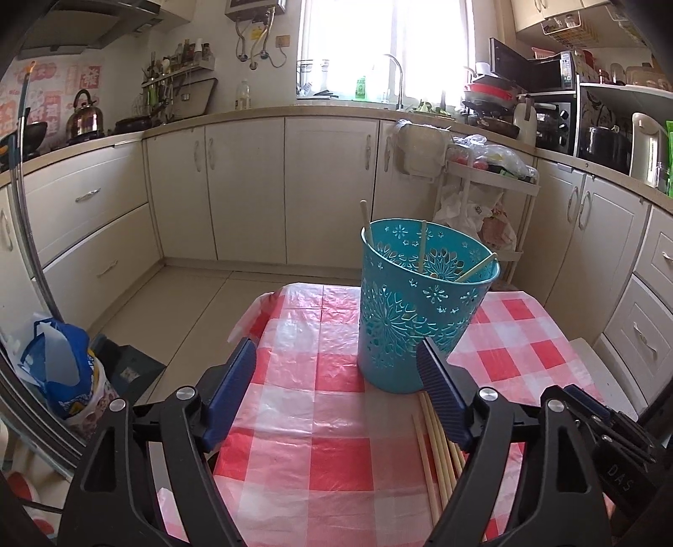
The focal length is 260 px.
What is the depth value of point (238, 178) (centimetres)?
About 101.0 cm from the camera.
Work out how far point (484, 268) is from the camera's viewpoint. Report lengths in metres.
0.217 m from the camera.
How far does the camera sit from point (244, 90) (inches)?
45.9 in.
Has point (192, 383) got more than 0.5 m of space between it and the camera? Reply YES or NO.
YES.
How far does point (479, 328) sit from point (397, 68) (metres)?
Approximately 1.571 m.
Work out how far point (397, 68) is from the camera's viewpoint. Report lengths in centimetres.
The camera is 117.6 cm from point (397, 68).
